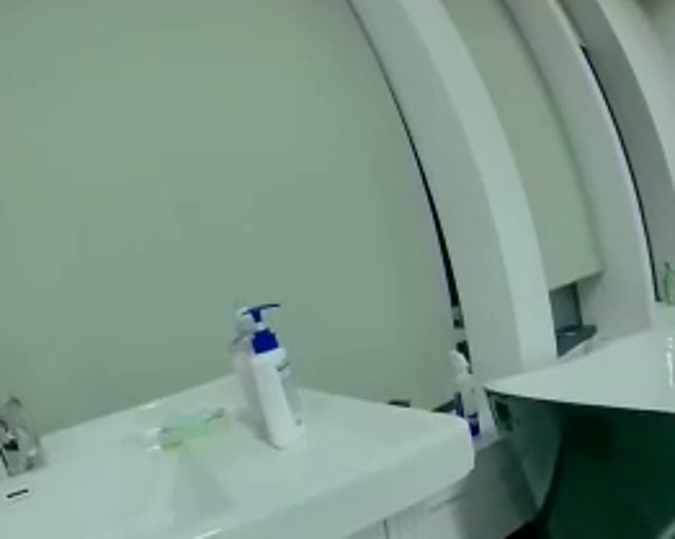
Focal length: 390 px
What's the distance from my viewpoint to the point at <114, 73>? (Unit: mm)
934

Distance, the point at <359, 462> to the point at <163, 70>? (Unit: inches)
43.0

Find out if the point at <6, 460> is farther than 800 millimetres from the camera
no

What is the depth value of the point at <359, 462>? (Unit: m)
0.318

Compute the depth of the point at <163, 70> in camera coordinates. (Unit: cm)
100.5

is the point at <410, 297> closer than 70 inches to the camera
yes

